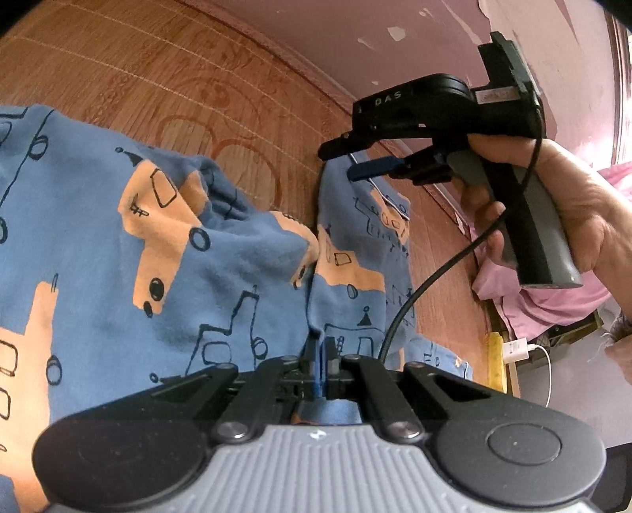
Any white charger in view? yes
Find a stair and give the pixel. no stair visible
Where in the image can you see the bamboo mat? not in this picture
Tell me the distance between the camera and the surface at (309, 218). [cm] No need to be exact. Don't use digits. twenty-two centimetres
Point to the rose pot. rose pot not visible
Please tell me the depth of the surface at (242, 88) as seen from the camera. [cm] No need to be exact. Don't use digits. twenty-one centimetres
